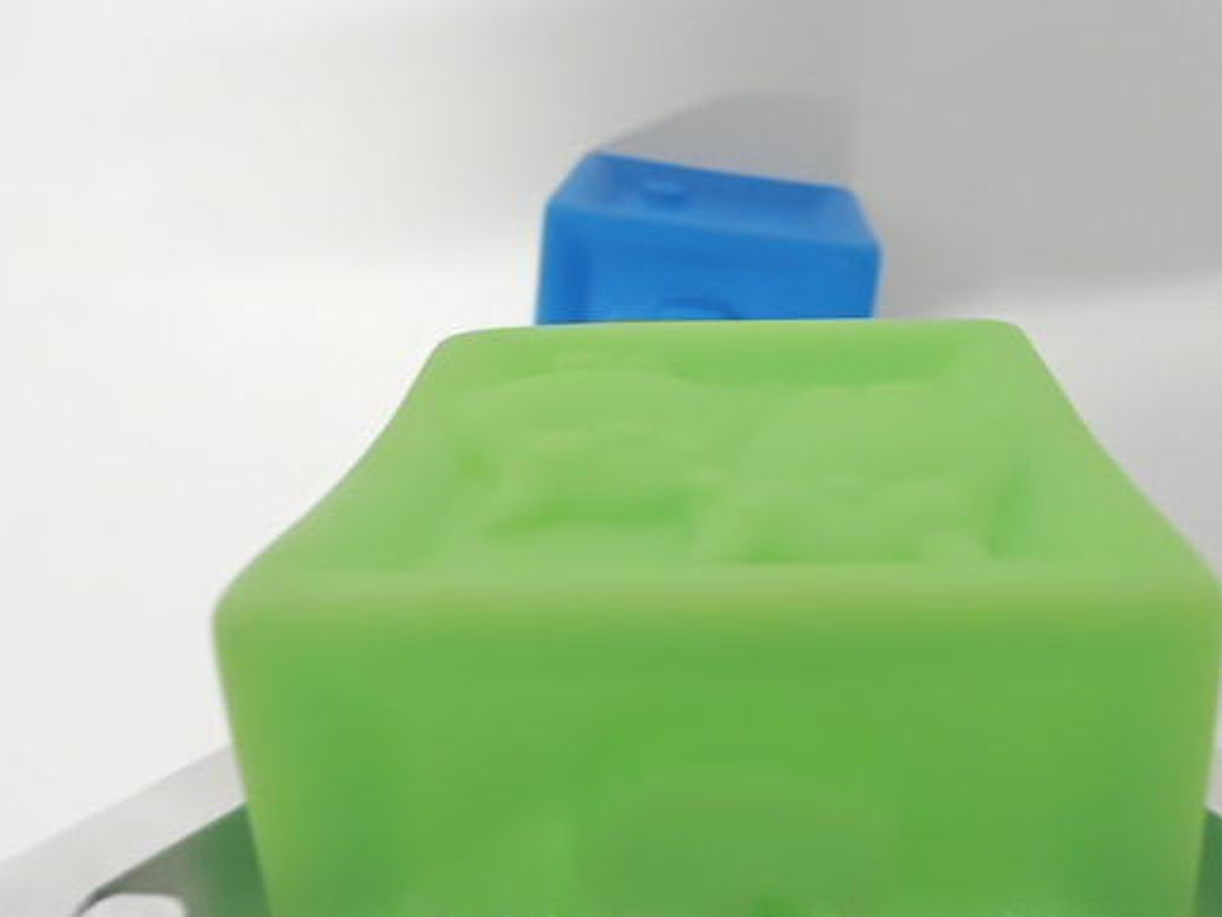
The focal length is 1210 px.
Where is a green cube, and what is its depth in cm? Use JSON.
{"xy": [674, 619], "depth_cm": 6.7}
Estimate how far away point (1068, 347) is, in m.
0.247
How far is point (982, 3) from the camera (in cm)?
22.8
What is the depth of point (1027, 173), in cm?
23.6
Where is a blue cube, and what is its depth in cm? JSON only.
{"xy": [647, 237], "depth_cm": 19.3}
